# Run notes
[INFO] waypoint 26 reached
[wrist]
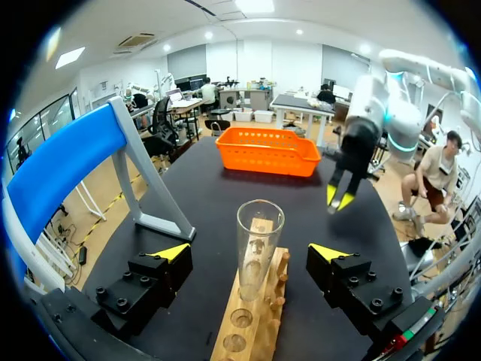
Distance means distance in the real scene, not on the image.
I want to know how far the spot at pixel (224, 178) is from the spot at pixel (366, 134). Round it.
~14 in
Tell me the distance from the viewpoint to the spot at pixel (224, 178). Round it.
~17 in
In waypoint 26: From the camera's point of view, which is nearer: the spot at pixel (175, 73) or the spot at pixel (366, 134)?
the spot at pixel (366, 134)
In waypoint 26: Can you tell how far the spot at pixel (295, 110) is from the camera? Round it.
~58 in
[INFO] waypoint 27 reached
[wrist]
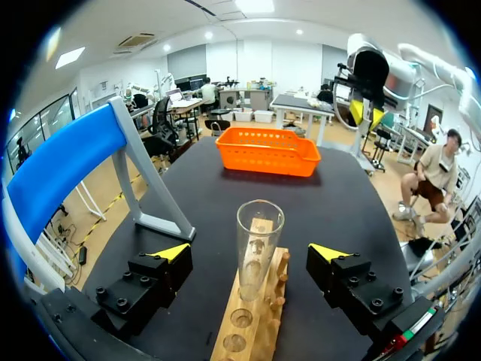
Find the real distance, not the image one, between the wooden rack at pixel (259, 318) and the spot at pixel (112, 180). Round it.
~105 in
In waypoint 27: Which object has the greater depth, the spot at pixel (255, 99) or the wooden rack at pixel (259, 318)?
the spot at pixel (255, 99)
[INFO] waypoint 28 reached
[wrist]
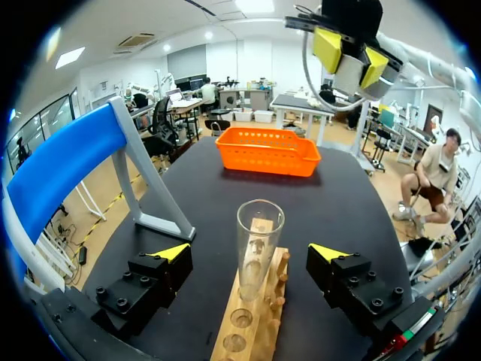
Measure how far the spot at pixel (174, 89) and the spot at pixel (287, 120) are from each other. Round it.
~98 in
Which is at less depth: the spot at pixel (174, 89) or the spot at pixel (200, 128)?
the spot at pixel (174, 89)
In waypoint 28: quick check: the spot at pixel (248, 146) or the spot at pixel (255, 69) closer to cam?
the spot at pixel (248, 146)
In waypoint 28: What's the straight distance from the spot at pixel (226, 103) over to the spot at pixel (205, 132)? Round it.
~44 in
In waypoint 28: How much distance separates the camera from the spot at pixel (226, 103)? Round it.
~135 in
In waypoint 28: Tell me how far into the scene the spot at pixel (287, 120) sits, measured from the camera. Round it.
~131 in
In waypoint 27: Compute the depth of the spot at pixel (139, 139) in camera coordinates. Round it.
~7 in
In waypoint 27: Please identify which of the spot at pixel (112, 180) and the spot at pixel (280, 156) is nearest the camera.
the spot at pixel (280, 156)
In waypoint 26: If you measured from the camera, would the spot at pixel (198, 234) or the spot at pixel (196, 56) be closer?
the spot at pixel (198, 234)
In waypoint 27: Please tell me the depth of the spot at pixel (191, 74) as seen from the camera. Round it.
~173 in
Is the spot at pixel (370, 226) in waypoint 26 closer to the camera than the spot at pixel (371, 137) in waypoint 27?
yep
